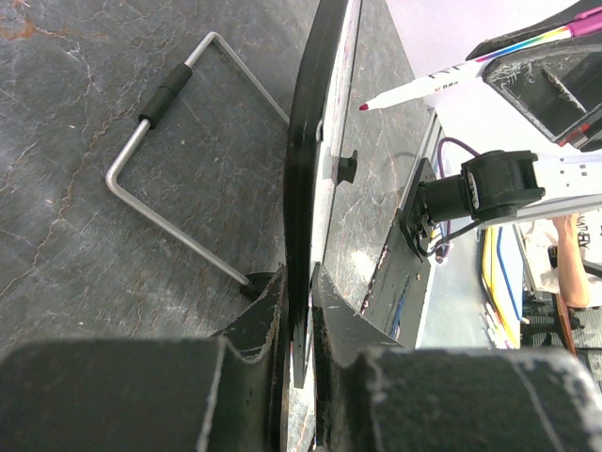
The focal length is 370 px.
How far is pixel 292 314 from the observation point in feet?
0.374

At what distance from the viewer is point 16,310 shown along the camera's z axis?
0.470 feet

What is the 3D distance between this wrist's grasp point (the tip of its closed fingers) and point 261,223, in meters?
0.125

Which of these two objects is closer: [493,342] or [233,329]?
[233,329]

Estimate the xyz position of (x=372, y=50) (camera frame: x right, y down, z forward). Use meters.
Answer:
(0.097, -0.260, 0.540)

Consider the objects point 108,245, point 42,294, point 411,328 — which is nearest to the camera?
point 42,294

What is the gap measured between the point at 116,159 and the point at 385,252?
31.4 centimetres

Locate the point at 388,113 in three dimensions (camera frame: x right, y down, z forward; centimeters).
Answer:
(11.8, -16.5, 53.6)

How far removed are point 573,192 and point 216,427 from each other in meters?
0.560

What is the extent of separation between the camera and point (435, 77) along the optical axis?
0.678 ft

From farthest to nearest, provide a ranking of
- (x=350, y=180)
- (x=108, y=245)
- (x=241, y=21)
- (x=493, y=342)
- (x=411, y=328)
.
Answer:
(x=493, y=342) → (x=411, y=328) → (x=350, y=180) → (x=241, y=21) → (x=108, y=245)

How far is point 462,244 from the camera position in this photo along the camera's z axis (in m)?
0.729

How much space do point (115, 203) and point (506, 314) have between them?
0.886 m

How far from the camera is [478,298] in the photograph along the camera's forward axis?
0.746m

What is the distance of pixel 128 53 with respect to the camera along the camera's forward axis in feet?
0.679

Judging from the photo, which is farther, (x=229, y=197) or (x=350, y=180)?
(x=350, y=180)

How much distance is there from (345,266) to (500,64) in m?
0.210

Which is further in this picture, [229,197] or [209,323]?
[229,197]

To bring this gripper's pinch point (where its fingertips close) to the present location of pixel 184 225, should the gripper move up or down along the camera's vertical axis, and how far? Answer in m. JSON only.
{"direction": "up", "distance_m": 0.020}

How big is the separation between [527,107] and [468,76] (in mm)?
51

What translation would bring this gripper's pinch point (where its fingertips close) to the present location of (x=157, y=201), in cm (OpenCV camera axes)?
(-8.0, -3.4, 5.4)

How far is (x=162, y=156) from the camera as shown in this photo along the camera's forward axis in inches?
8.31

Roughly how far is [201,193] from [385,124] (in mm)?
358

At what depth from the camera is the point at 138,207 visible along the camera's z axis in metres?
0.193

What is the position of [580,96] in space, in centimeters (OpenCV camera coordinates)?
(16.7, -8.0, 22.3)

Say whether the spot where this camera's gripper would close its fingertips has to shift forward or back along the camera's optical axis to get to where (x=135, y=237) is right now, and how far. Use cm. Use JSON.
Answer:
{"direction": "forward", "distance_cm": 4.0}

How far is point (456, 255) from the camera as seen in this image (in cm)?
67.7
